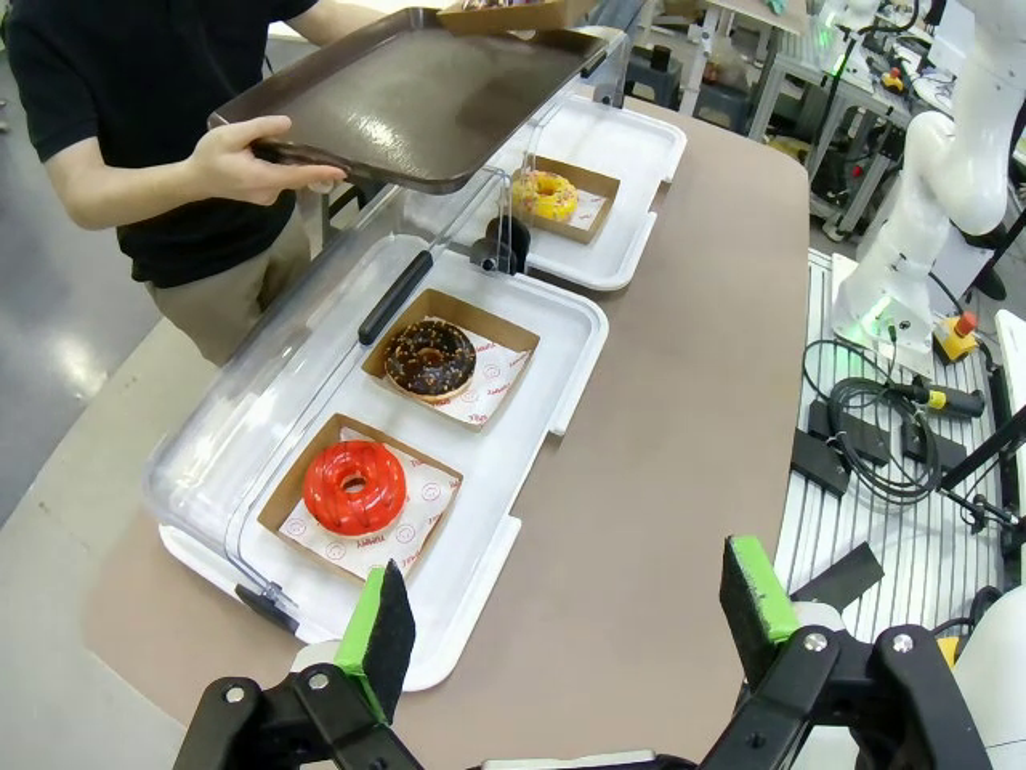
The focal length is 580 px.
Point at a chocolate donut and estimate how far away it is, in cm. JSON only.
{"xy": [433, 360], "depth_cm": 58.6}
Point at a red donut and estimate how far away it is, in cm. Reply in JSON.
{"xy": [355, 485], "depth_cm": 50.6}
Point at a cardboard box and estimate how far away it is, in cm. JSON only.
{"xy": [593, 183], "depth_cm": 79.9}
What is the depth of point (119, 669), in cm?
39.9
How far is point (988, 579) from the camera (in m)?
0.662
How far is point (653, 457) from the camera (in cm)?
57.8
